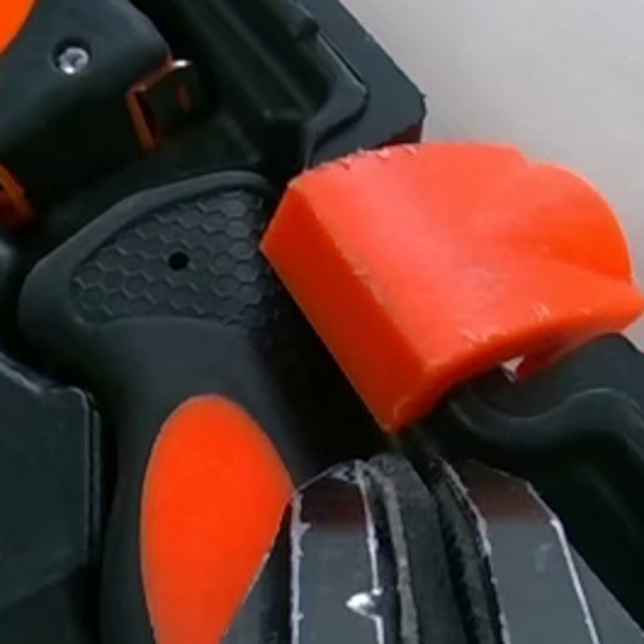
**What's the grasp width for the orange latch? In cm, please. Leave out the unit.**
3.9

